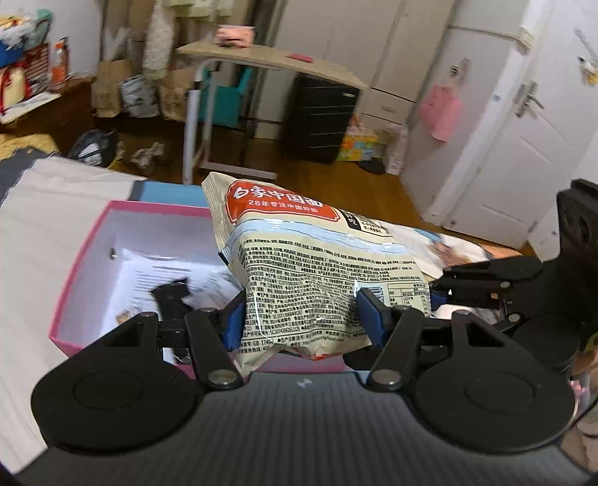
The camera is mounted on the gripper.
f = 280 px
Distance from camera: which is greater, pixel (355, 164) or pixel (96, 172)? pixel (355, 164)
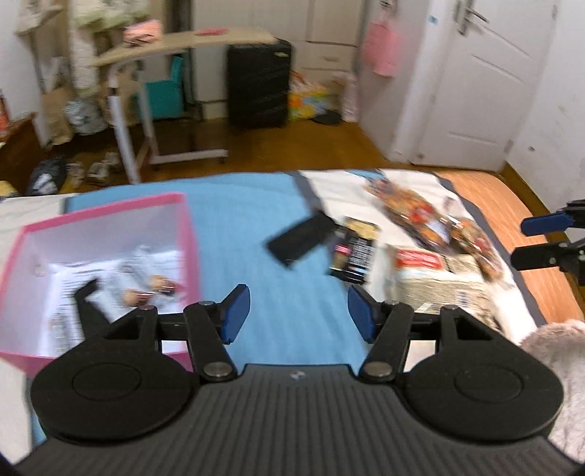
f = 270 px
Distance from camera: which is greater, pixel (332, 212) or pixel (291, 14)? pixel (291, 14)
